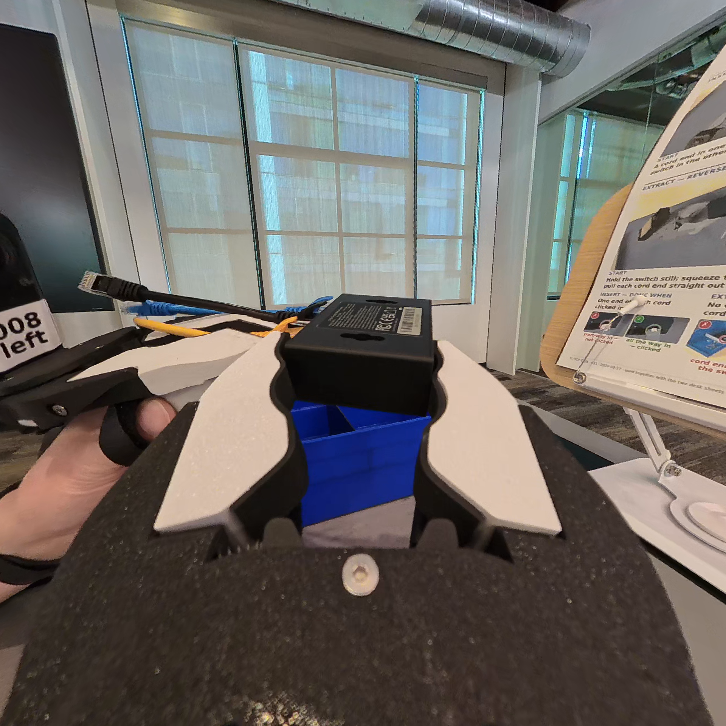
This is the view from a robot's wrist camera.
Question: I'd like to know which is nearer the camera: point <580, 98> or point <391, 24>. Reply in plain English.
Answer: I'd say point <391, 24>.

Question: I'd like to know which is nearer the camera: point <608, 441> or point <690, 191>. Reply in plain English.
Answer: I'd say point <690, 191>.

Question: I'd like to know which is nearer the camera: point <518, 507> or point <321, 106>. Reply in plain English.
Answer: I'd say point <518, 507>.

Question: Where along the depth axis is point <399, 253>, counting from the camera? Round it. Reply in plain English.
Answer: About 3.1 metres from the camera.

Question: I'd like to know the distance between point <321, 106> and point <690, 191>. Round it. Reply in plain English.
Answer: Close to 3.1 metres.

